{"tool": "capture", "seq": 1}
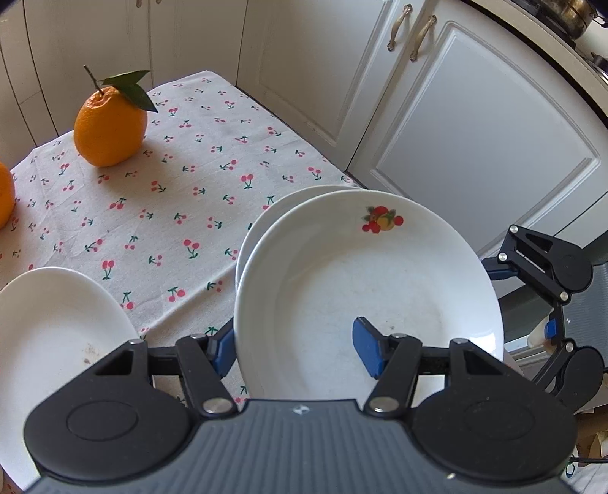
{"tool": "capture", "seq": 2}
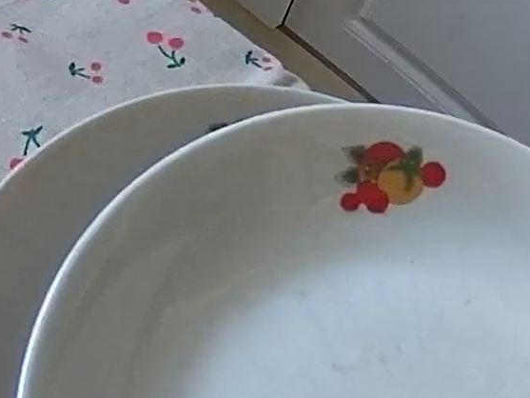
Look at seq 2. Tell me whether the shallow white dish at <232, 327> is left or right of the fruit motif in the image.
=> left
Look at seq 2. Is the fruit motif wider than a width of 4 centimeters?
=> no
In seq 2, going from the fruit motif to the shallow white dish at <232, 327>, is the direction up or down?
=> down
